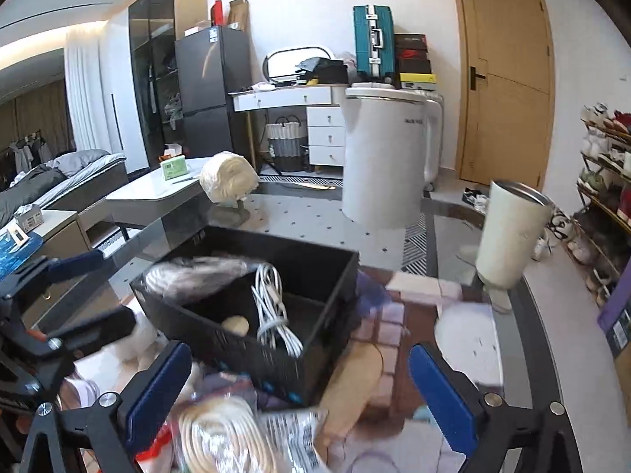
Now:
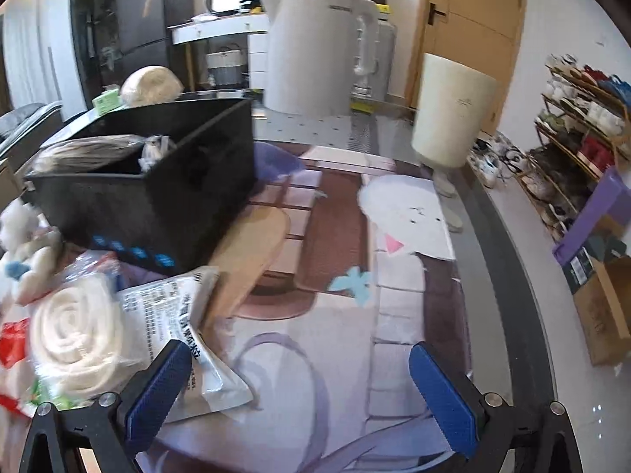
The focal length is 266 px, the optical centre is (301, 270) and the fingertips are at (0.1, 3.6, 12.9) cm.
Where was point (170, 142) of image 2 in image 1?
[281, 280]
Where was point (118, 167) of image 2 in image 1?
[230, 291]
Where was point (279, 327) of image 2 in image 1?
[378, 446]
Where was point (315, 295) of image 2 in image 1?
[403, 421]
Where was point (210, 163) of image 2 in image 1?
[334, 324]
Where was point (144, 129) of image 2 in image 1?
[245, 247]
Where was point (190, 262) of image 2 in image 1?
[309, 396]
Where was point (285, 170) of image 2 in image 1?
[375, 302]
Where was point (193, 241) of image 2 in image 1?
[312, 381]
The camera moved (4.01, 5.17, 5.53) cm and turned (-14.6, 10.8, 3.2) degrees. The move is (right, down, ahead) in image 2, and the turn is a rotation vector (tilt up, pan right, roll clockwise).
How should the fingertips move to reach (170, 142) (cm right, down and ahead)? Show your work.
Same point in image 1: (281, 280)
Lens distortion: too large to triangulate
Depth by eye ≈ 20.0 cm
Right of the camera ≈ -11.9 cm
Down from the camera ≈ -11.6 cm
From the fingertips = (right, down, depth) - fingertips = (-11.9, -11.6, 20.0) - (0.1, 3.6, 12.9) = (-12.0, -15.2, 7.1) cm
Between the fingers? no
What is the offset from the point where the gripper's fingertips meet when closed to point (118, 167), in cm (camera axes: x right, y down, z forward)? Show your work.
Same point in image 1: (230, 291)
Lens distortion: too large to triangulate
Depth by eye ≈ 17.3 cm
Right of the camera ≈ -15.5 cm
Down from the camera ≈ -8.7 cm
From the fingertips = (right, down, depth) - fingertips = (-15.5, -8.7, 17.3) - (0.1, 3.6, 12.9) = (-15.6, -12.3, 4.4) cm
Between the fingers? no
